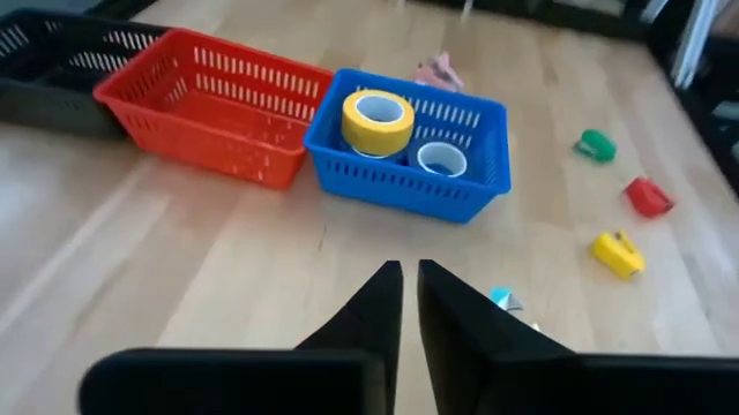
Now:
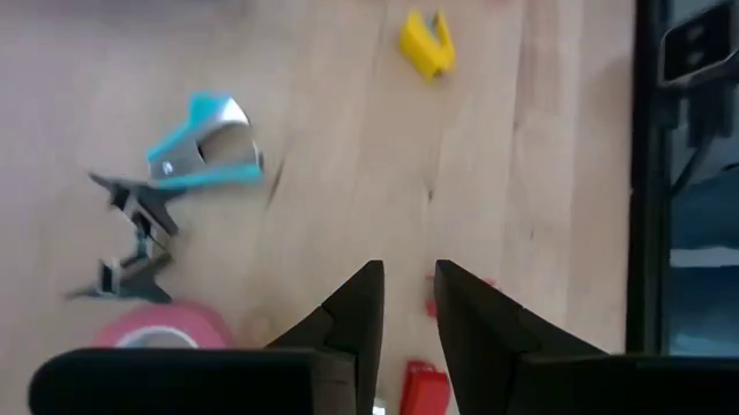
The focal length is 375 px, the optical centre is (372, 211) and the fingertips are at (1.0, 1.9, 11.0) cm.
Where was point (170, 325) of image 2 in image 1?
out of view
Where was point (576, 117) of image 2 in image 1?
out of view
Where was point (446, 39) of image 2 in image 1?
[632, 249]
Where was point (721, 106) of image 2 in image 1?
out of view
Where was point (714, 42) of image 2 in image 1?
out of view
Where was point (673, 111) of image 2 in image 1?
out of view
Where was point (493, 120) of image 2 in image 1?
[687, 308]
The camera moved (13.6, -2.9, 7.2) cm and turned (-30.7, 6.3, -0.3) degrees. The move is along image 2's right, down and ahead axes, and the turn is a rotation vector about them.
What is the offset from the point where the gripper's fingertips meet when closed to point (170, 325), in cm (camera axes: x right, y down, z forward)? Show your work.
Match in image 1: out of view, so can't triangulate
Depth ≈ 16.3 cm
Right of the camera = (x - centre x) · depth / focal length = (170 - 372) · 16.3 / 375 = -8.8 cm
Down from the camera = (y - centre y) · depth / focal length = (325 - 211) · 16.3 / 375 = 5.0 cm
From the fingertips = (right, down, depth) - fingertips = (-8.8, 5.0, 16.3) - (1.0, 1.9, 11.0) = (-9.8, 3.1, 5.3) cm
Would closing now pinch that exact spot? no
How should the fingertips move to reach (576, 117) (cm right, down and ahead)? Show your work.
Match in image 1: out of view, so can't triangulate
Depth ≈ 26.1 cm
Right of the camera ≈ 14.3 cm
Down from the camera ≈ -6.7 cm
From the fingertips = (right, down, depth) - fingertips = (14.3, -6.7, 26.1) - (1.0, 1.9, 11.0) = (13.3, -8.6, 15.1) cm
Would closing now pinch that exact spot? no
